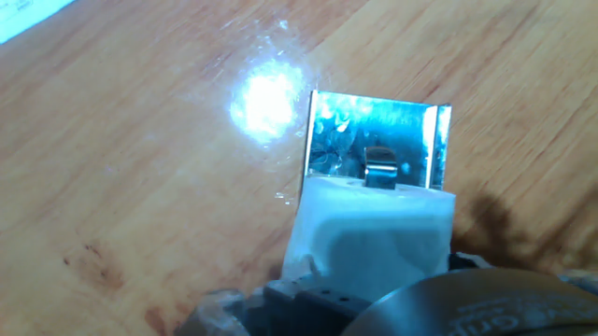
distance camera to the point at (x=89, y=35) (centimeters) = 31.5
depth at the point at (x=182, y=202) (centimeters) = 31.9
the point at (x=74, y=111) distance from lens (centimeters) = 31.5
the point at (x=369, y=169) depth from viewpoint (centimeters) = 23.6
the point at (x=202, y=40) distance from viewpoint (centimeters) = 31.7
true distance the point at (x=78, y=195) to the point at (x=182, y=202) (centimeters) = 7.6
